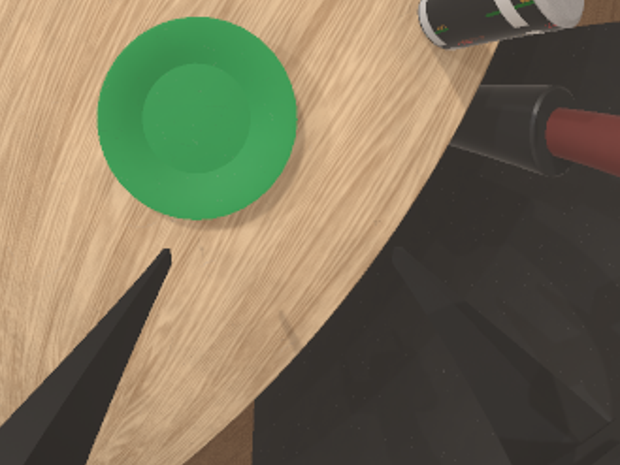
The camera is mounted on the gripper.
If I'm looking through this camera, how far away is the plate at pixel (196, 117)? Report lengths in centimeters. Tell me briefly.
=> In camera coordinates, the plate at pixel (196, 117) has a depth of 22.4 centimeters.
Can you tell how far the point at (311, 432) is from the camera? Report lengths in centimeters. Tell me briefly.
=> Along the camera's viewing axis, the point at (311, 432) is 72.5 centimeters out.
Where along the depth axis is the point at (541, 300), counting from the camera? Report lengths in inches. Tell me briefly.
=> The depth of the point at (541, 300) is 16.2 inches.
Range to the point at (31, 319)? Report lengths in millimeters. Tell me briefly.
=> The range from the camera to the point at (31, 319) is 279 millimeters.
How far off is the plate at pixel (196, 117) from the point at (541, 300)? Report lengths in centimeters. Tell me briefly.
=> The point at (541, 300) and the plate at pixel (196, 117) sit about 51.1 centimeters from each other.
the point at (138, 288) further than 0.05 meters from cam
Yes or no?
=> Yes
